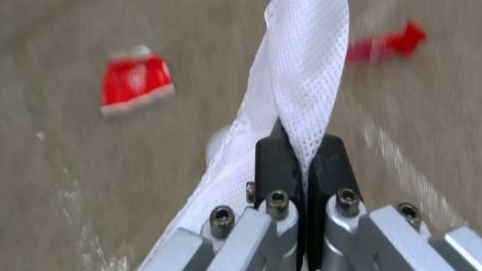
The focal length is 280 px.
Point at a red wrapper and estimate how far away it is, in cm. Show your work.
Location: (136, 77)
Opposite edges: (102, 89), (166, 66)
Size in the image = √((166 − 102)² + (89 − 66)²) = 68 px
Actual size ≈ 15.8 cm
Depth = focal length × actual size ÷ size in the image = 280 × 15.8 ÷ 68 = 65.1 cm
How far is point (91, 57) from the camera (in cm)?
73.5
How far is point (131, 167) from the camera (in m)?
0.606
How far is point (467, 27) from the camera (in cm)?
67.9
